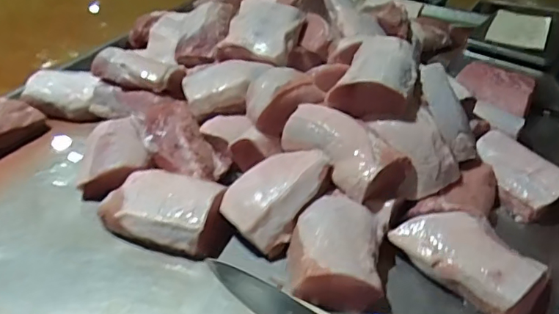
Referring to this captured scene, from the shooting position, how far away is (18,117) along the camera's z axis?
101.0 centimetres

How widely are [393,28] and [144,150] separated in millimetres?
636

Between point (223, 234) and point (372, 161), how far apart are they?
24.5 cm

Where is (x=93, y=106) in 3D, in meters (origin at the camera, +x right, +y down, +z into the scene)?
(-0.367, -0.101, 1.020)

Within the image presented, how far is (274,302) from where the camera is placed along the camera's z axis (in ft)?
1.965

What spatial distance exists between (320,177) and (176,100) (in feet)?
1.149

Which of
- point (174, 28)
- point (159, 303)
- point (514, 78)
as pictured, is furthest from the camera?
point (174, 28)

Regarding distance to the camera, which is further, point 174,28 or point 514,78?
point 174,28

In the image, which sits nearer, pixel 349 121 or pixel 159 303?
pixel 159 303

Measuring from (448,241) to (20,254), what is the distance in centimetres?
62.2

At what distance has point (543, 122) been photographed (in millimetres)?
1053

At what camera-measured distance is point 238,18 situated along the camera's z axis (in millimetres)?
1192

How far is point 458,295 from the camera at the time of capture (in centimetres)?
70.6

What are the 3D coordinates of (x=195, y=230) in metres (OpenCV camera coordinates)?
(-0.121, 0.107, 0.748)

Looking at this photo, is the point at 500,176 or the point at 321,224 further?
the point at 500,176

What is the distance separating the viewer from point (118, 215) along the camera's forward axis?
30.61 inches

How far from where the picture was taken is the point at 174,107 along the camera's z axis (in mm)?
937

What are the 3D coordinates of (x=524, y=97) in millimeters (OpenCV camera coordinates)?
(502, -122, 1057)

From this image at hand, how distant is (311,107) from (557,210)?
1.369 feet

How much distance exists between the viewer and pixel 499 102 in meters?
1.081

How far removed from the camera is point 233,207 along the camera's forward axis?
76.6cm

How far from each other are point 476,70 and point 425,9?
0.402m

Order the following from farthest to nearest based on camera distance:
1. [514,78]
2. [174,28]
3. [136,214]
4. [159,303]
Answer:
[174,28] > [514,78] > [136,214] > [159,303]
